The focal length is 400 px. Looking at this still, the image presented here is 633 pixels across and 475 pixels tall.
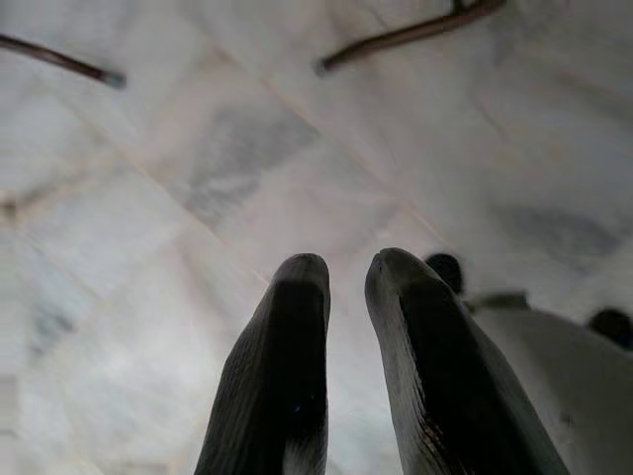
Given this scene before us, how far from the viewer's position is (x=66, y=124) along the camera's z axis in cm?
81.8

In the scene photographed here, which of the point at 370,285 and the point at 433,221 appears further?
the point at 433,221

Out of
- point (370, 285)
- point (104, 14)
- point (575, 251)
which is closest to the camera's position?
point (370, 285)

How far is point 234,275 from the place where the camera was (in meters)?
0.678

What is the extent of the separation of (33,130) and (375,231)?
0.738m

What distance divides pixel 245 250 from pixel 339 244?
0.158 m

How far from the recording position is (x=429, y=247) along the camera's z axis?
632 mm

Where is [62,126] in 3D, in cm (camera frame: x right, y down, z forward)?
(-52.6, -22.6, 81.9)

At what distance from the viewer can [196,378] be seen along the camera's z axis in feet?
2.230

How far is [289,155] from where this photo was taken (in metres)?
0.675

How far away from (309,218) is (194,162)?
9.14 inches

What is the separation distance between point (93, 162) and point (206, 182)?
0.269 m

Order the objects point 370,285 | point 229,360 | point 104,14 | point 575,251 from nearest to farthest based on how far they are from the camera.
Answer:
point 229,360 → point 370,285 → point 575,251 → point 104,14

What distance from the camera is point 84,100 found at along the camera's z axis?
814 mm

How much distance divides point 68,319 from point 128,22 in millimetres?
601

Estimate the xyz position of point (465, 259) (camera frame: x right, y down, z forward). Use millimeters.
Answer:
(225, 36, 624)

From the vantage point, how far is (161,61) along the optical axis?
2.598ft

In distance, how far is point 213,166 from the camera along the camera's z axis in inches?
27.57

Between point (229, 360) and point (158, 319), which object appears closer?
point (229, 360)

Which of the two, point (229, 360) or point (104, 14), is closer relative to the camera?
point (229, 360)

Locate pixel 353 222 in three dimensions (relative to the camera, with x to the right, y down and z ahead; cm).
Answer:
(5.4, -2.3, 65.1)

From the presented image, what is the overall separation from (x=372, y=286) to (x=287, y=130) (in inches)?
24.44

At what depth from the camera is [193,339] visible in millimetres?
684
